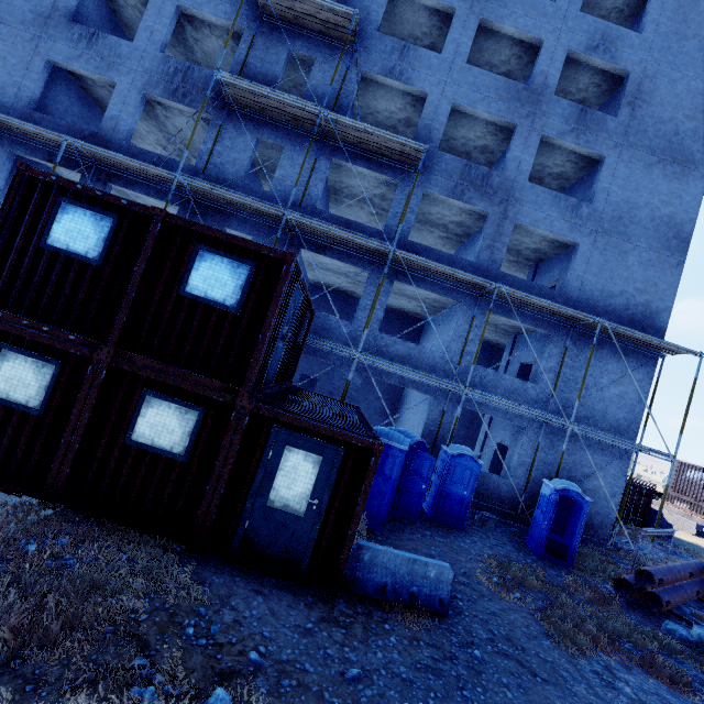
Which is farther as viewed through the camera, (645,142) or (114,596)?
(645,142)

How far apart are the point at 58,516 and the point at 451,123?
64.5 feet

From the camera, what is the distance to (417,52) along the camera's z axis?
14.8 meters

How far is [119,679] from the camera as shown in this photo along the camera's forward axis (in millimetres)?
3480

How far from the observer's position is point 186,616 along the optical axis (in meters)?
4.47

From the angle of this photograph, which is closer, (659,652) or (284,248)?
(659,652)

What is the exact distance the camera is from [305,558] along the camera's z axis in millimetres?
5863

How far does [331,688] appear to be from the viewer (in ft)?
13.6

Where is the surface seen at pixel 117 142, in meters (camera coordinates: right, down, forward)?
(-9.37, -8.36, 14.05)

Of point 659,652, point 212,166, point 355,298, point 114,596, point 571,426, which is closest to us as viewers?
point 114,596

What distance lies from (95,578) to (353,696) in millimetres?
3541

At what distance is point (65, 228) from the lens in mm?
5977

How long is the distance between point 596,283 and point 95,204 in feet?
55.7

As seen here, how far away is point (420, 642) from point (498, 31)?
876 inches

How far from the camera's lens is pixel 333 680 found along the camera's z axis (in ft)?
14.0

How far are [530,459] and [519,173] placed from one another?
11.8 metres

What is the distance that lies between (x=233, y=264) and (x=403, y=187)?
10.8 meters

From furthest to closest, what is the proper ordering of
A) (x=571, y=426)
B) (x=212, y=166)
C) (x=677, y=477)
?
(x=677, y=477), (x=212, y=166), (x=571, y=426)

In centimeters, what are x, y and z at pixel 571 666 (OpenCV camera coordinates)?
(377, 540, 605)

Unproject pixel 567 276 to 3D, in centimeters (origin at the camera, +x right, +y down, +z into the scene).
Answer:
(910, -319, 1490)

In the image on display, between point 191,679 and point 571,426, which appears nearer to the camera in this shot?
point 191,679

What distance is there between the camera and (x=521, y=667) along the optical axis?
221 inches

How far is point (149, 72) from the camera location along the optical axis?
1424 centimetres
